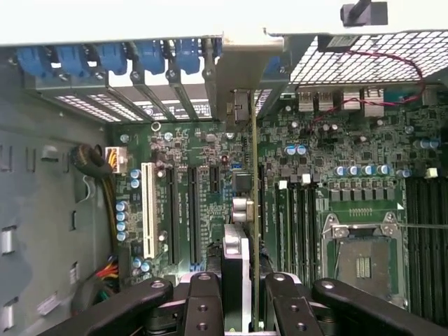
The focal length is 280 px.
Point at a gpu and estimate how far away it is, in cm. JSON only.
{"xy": [239, 266], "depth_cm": 11.7}
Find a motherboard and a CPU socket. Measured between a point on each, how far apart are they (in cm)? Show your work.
Motherboard: at (211, 161), depth ≈ 26.1 cm
CPU socket: at (364, 260), depth ≈ 25.7 cm
Gap in the image plane ≈ 17.2 cm
Depth gap = 26.1 − 25.7 = 0.4 cm
Straight-line distance = √(gap in the image plane² + depth gap²) = √(17.2² + 0.4²) = 17.2 cm
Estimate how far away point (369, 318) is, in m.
0.083
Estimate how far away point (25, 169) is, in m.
0.156
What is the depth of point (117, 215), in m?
0.253
